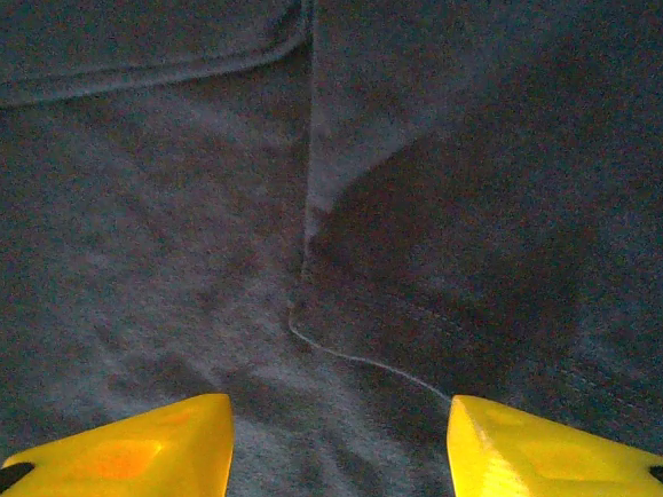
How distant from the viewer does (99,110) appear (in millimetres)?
136

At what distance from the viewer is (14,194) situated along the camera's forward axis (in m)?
0.15

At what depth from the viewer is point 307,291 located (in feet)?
0.42

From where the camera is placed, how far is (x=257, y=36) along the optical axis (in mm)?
119

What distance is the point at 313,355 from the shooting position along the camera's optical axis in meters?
0.14

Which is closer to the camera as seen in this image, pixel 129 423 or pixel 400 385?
pixel 129 423

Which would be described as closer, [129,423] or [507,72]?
[129,423]

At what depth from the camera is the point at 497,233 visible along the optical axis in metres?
0.10

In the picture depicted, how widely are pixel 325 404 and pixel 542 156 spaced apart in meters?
0.09

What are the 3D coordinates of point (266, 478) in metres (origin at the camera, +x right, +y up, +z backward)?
(-0.023, -0.081, -0.156)

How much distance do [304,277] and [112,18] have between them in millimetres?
91

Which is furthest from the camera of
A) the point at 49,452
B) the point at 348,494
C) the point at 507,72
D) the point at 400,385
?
the point at 348,494

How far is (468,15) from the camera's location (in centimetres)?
10.1

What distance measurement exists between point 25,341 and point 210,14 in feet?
0.46

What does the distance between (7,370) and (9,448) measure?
41 millimetres

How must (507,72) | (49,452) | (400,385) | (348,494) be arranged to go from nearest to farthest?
(49,452), (507,72), (400,385), (348,494)

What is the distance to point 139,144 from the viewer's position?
0.449 feet

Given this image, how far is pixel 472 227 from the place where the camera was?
108mm

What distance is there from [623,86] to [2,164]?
182mm

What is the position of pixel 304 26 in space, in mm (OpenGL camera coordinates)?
(-7, 55, -111)

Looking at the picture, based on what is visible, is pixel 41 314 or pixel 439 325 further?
pixel 41 314

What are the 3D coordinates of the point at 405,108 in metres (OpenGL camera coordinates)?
(0.018, 0.034, -0.110)
